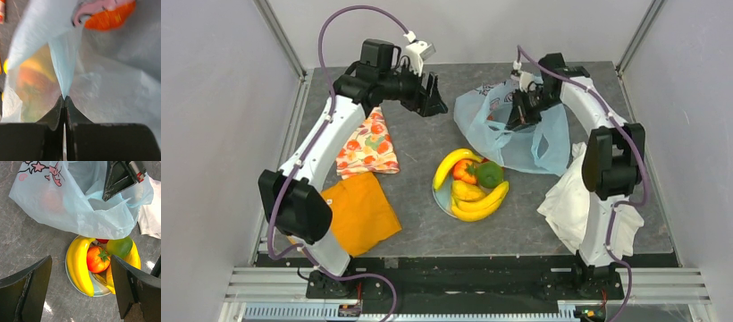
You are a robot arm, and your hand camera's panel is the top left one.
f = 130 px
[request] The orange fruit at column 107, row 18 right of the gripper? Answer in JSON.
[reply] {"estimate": true}
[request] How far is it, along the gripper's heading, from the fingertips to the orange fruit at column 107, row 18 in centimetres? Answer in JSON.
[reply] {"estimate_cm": 10.2}
